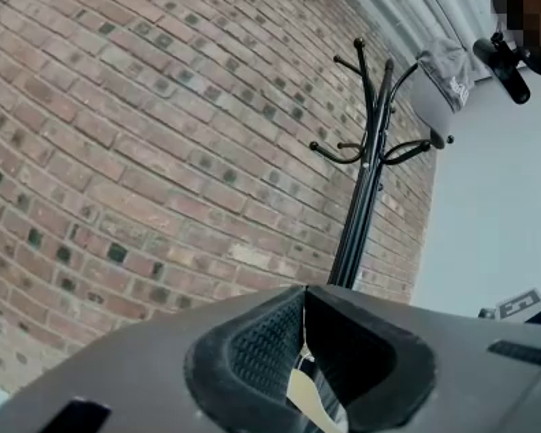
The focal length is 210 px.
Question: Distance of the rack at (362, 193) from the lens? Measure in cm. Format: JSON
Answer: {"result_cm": 38.1}

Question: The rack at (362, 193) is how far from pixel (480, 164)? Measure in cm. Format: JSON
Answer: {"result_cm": 124.9}

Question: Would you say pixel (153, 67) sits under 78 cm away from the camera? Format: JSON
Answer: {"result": true}

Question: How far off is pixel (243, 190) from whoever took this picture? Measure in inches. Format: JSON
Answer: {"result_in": 22.9}

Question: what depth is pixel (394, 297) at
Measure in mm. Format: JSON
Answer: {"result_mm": 949}

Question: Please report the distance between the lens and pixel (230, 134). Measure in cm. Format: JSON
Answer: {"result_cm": 55.2}

